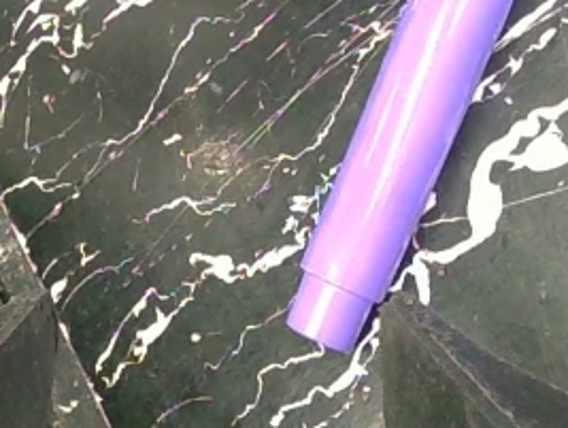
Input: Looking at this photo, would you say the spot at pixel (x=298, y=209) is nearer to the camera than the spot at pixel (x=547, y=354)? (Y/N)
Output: N
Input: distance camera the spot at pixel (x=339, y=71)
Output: Close to 332 millimetres.
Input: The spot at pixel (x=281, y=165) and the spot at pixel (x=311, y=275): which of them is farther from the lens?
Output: That would be the spot at pixel (x=281, y=165).
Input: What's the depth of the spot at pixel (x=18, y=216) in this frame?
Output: The depth is 389 millimetres.
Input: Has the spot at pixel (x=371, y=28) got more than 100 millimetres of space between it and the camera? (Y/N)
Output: Y
